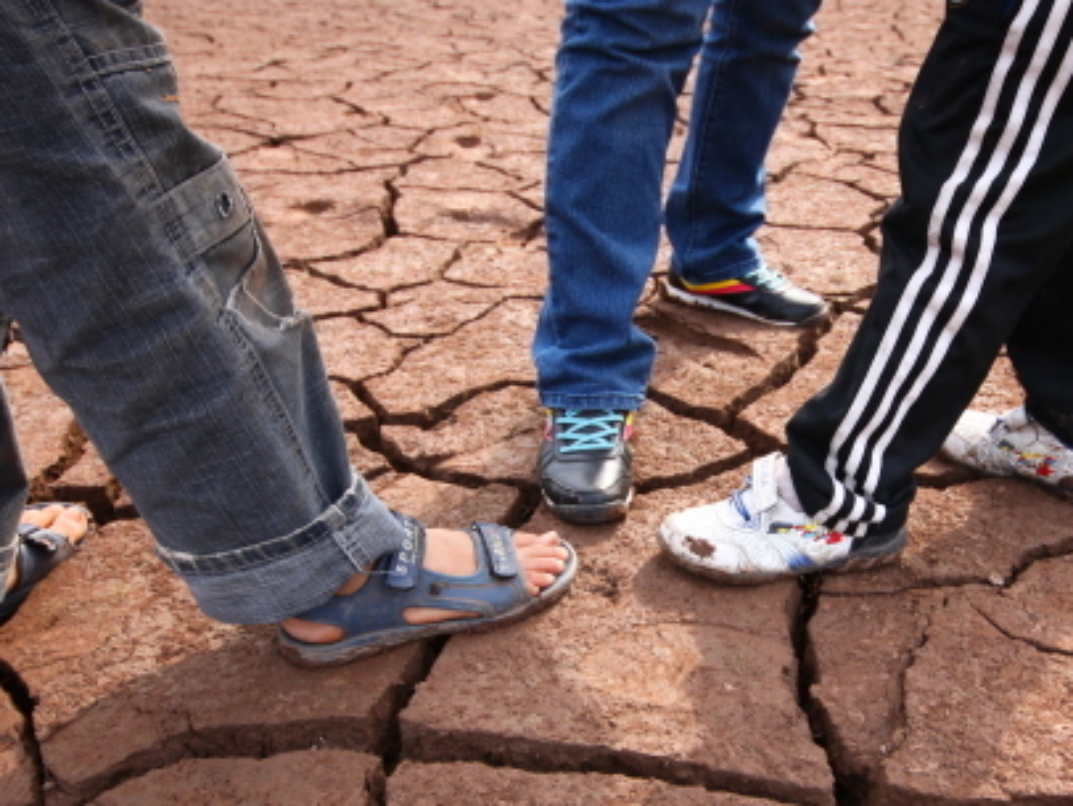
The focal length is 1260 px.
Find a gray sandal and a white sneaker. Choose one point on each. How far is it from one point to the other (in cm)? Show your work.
Gray sandal: at (429, 590), depth ~ 108.6 cm
White sneaker: at (767, 535), depth ~ 118.8 cm
Offset across the image ~ 30.0 cm
Depth offset = 118.8 - 108.6 = 10.2 cm
Straight-line distance = sqrt(offset across the image**2 + depth offset**2) = sqrt(30.0**2 + 10.2**2) = 31.7 cm
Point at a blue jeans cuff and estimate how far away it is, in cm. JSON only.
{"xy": [292, 561], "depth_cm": 97.8}
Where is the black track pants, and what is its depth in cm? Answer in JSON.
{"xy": [1050, 85], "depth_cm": 95.6}
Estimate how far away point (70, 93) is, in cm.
78.6
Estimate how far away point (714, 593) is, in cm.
119.4
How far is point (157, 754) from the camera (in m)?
1.002
